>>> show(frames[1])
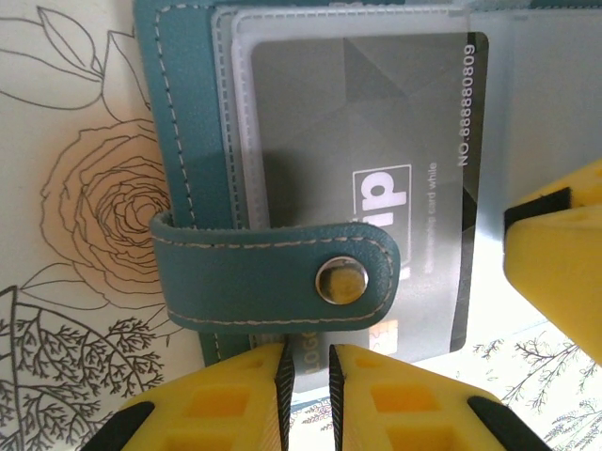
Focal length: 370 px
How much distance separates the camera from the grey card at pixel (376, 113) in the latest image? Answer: It's 8.1 cm away.
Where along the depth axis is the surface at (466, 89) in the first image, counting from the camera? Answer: 8.7 cm from the camera.
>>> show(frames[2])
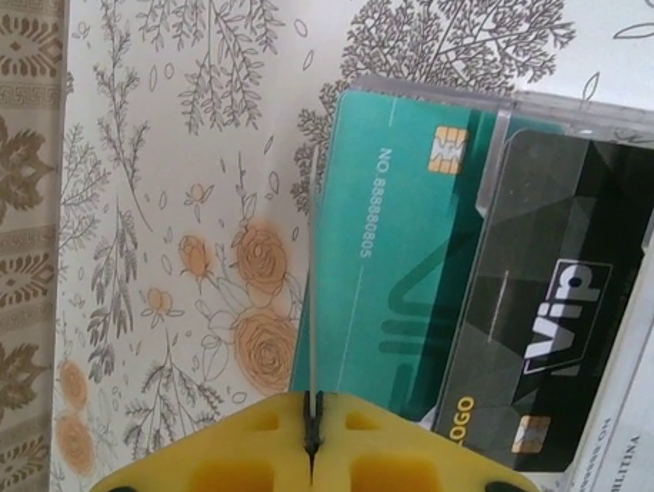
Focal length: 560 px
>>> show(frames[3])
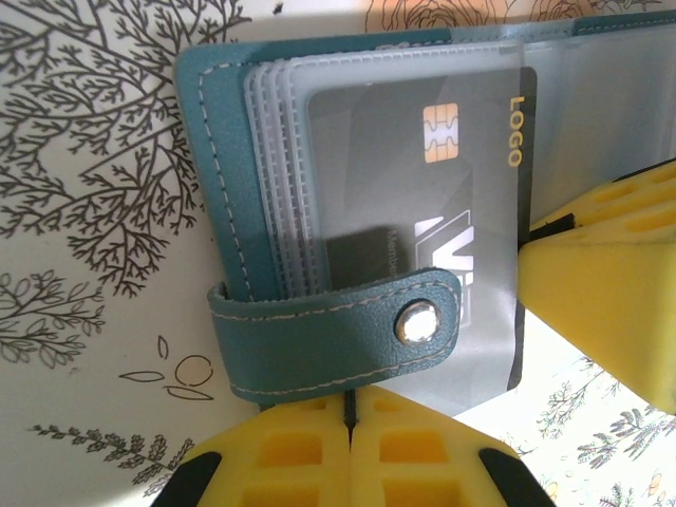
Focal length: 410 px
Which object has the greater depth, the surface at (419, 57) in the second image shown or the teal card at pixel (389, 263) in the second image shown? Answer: I'd go with the surface at (419, 57) in the second image shown.
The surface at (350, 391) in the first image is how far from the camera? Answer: 6.7 cm from the camera.
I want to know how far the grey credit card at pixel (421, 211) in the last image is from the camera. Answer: About 8.7 cm from the camera.
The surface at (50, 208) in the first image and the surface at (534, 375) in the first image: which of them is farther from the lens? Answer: My answer is the surface at (534, 375) in the first image.
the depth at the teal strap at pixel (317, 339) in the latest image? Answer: About 7.4 cm from the camera.
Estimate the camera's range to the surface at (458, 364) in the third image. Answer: Somewhere near 10.4 cm.
